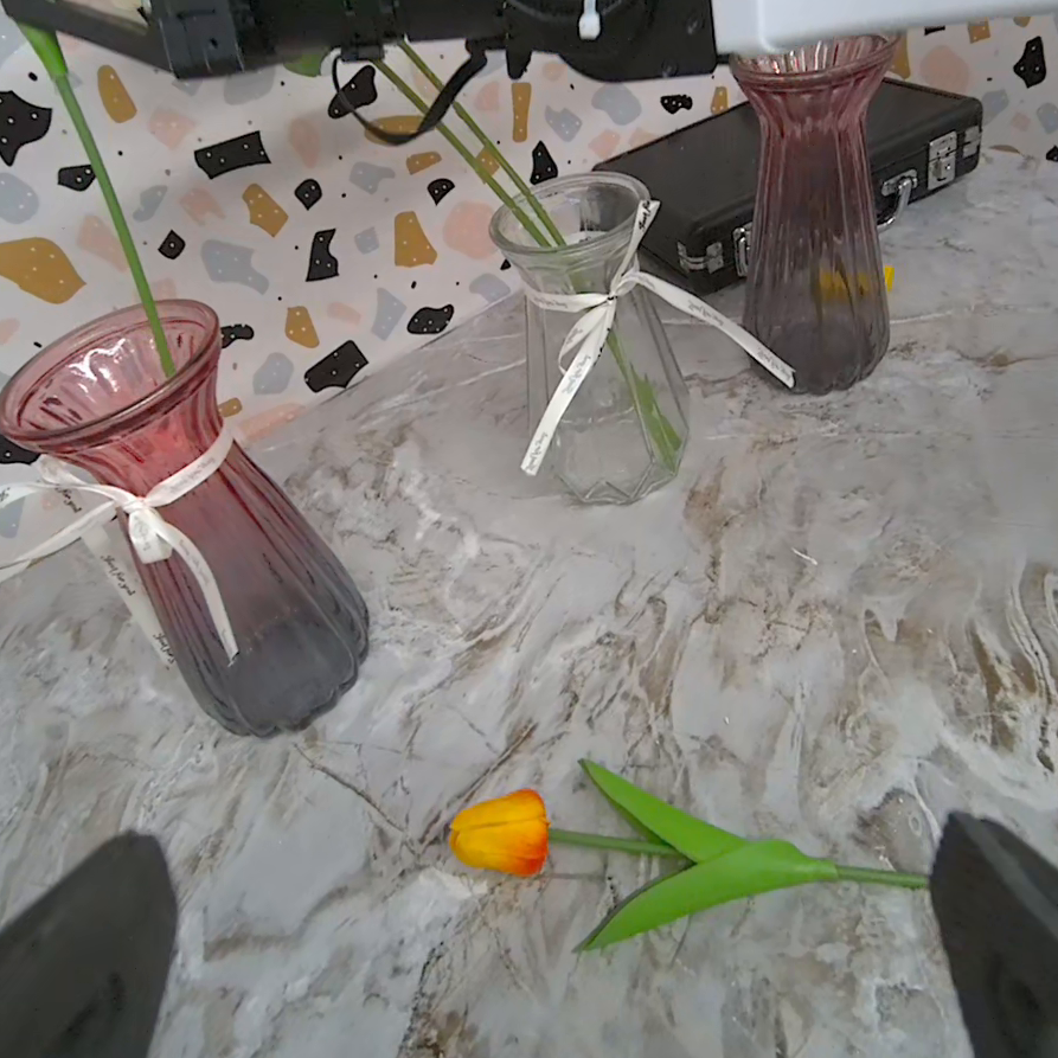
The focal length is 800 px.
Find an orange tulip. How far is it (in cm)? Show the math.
Position in the image: (500, 833)
Endpoints: (450, 832), (549, 832)
Span in the image = 549 - 450 = 99 px
Actual span: about 4.3 cm
Distance = focal length * actual span / span in the image = 800 * 4.3 / 99 = 34.7 cm
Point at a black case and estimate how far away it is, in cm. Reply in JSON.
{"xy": [698, 166], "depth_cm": 70.6}
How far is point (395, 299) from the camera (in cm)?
72.8
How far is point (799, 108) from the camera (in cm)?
45.8
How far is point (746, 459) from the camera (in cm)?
52.3
